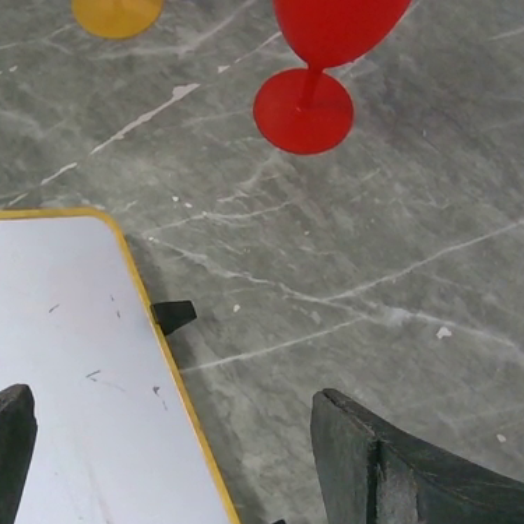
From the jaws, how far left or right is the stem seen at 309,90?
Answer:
right 84 mm
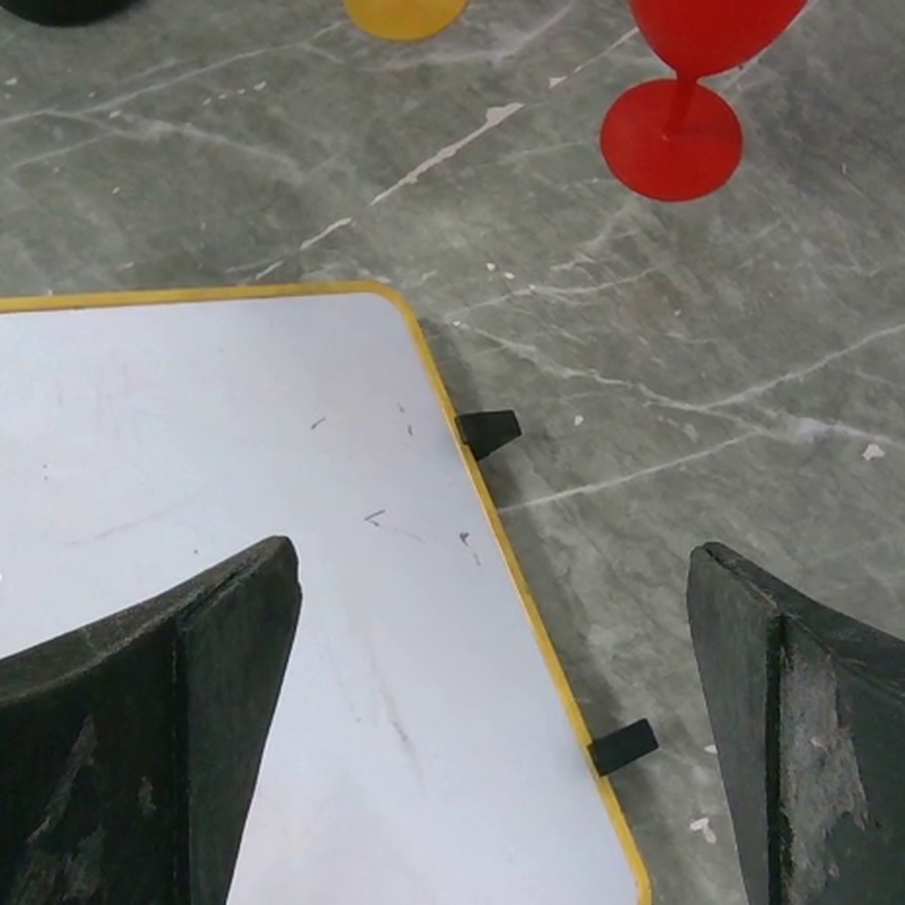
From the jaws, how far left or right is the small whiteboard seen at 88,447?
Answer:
left 148 mm
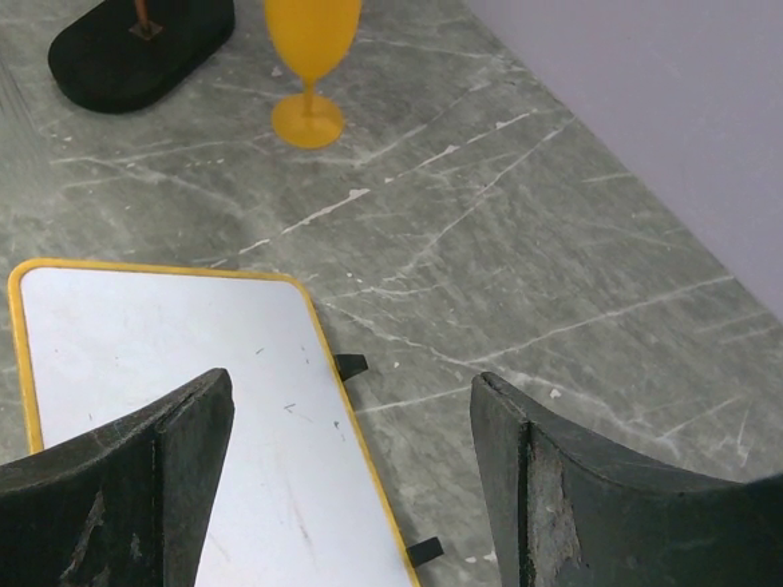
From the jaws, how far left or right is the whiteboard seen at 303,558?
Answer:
left 38 mm
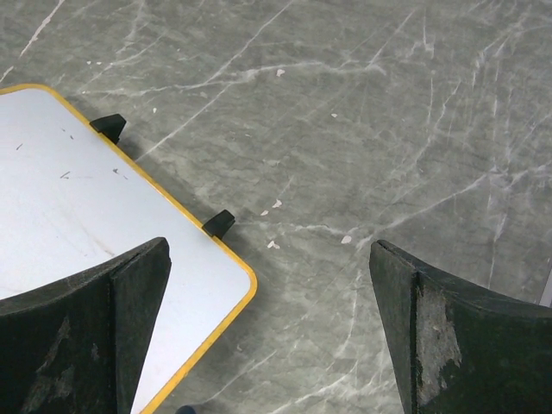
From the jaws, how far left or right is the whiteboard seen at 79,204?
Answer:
left 163 mm
